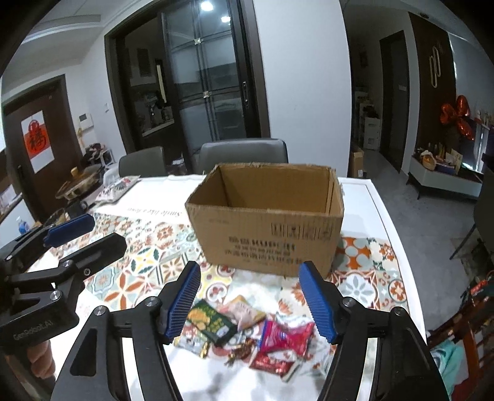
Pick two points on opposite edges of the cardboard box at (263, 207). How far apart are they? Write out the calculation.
Real size: about 20.2 cm
Edge pixels: (261, 272), (266, 164)
Size in the image = sqrt((266 - 261)^2 + (272 - 164)^2) = 108 px
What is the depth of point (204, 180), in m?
0.337
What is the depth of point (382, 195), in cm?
170.1
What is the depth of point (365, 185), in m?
0.543
